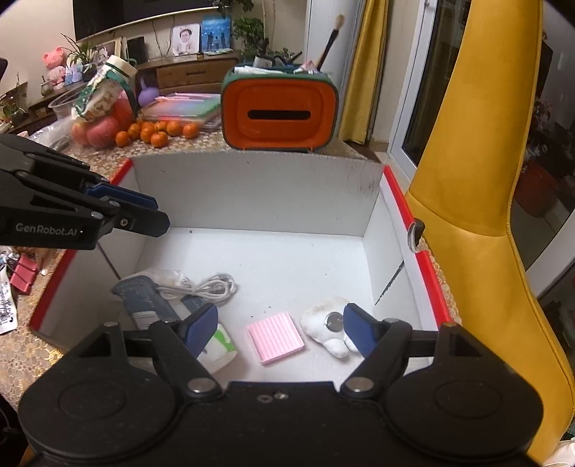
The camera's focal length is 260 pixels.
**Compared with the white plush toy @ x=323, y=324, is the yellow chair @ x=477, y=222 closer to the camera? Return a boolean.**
False

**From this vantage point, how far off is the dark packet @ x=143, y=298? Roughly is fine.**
~19 cm.

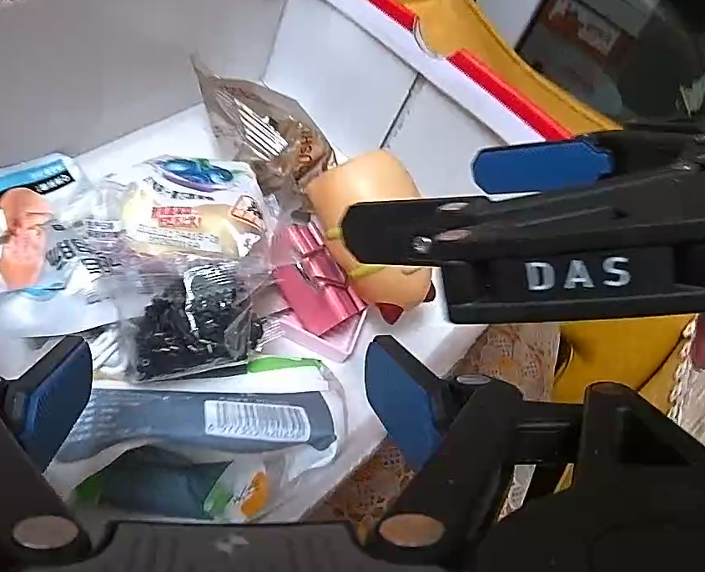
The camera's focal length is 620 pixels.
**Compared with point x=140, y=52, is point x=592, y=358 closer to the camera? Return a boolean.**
False

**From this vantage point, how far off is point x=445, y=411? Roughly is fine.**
~11 cm.

